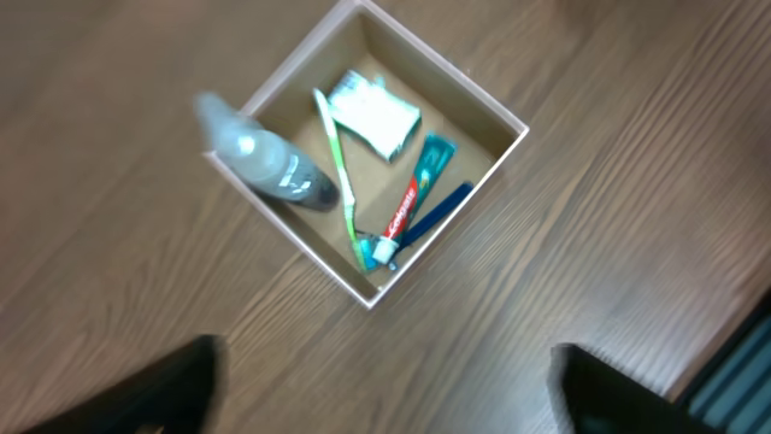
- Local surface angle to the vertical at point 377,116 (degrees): 88 degrees
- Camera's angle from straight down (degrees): 7 degrees
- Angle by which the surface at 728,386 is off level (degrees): 8 degrees
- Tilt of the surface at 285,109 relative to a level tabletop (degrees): 88 degrees
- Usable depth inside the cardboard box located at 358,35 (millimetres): 99 mm
